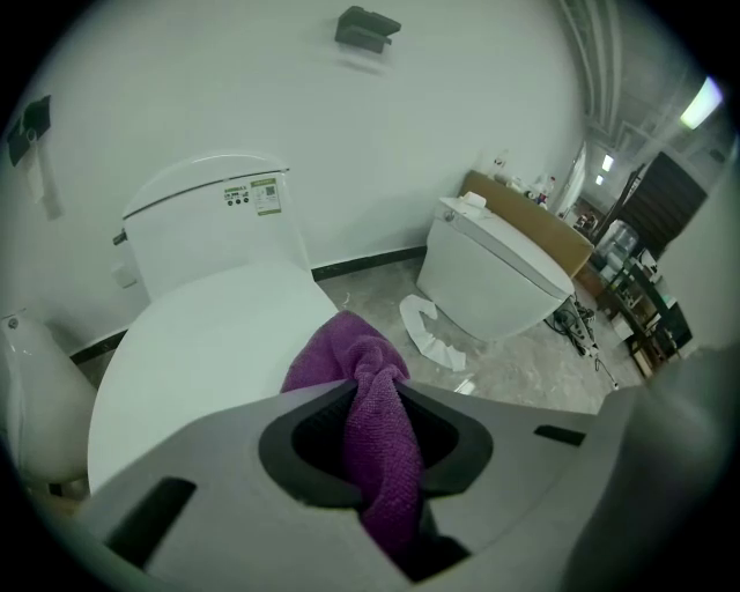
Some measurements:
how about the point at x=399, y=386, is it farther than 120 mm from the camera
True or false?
false
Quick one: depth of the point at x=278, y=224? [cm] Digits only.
33.5
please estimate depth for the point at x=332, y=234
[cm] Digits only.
77.9
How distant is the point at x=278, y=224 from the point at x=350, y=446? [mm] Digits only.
395
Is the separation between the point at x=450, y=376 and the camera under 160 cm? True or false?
true
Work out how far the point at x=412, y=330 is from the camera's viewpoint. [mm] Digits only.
806
